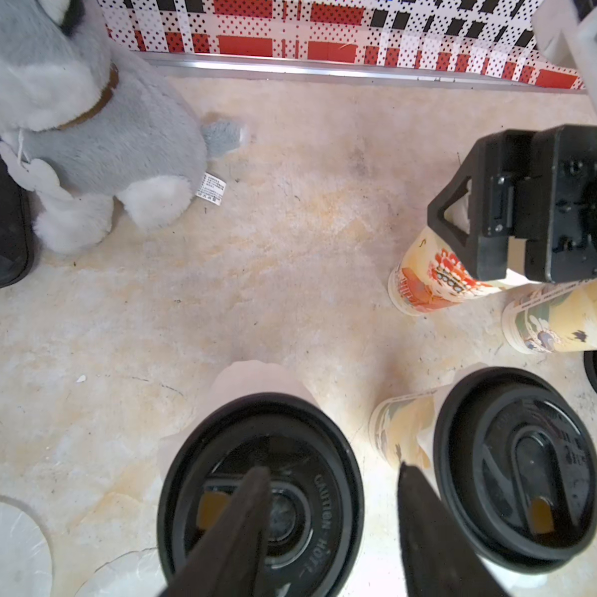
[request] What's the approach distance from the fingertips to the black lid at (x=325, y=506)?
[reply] Approximately 25 mm.
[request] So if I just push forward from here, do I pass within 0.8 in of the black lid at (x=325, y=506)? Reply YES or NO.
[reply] NO.
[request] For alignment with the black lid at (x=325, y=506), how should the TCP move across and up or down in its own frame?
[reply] Left by 3 mm; down by 49 mm.
